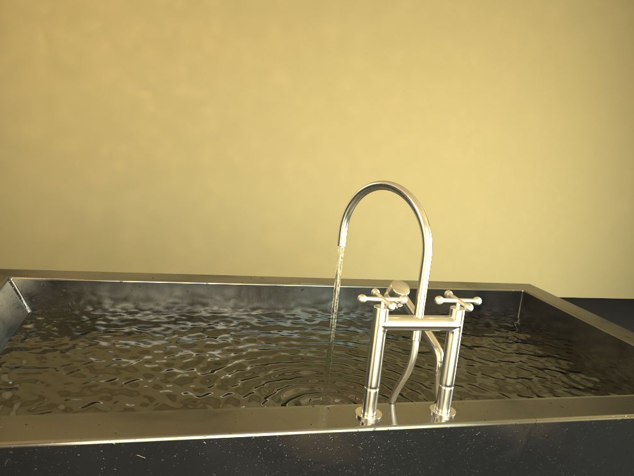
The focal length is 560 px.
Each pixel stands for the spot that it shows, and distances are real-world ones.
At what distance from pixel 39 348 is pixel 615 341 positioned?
173 cm

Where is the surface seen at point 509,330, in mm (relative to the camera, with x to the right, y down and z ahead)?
(715, 343, 2099)

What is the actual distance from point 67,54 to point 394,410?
3.61 m

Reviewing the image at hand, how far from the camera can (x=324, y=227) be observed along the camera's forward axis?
4.53 m

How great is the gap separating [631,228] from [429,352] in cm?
435

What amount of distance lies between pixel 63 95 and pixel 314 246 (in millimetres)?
2123

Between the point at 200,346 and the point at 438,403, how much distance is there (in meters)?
0.78

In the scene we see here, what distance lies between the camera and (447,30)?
4446mm

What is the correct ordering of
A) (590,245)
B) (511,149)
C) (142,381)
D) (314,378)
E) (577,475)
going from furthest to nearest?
(590,245), (511,149), (314,378), (142,381), (577,475)

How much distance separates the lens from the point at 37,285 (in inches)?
71.1

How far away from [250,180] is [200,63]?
3.01 feet

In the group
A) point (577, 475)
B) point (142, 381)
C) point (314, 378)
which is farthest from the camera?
point (314, 378)

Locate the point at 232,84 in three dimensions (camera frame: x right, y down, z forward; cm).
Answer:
(-62, -112, 412)

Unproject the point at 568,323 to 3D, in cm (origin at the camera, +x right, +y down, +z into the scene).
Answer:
(90, 30, 201)

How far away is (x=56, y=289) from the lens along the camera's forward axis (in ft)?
5.98

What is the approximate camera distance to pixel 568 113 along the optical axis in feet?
16.0

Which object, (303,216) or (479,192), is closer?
(303,216)

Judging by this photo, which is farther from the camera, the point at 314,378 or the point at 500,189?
the point at 500,189

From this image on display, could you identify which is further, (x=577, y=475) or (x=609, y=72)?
(x=609, y=72)

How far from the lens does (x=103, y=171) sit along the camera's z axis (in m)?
4.03

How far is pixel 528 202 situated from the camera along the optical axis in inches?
195

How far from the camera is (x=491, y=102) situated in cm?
467

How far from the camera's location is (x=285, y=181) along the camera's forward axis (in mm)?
4373
